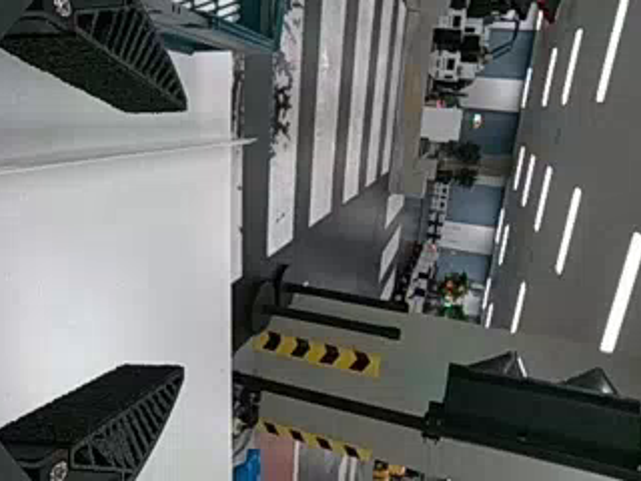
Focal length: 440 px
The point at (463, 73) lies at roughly 908 centimeters from the camera.
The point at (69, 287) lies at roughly 44 centimeters from the camera.
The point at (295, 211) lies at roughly 313 centimeters from the camera.
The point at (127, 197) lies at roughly 49 centimeters from the camera.
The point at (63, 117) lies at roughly 40 centimeters from the camera.
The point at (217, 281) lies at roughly 70 centimeters from the camera.
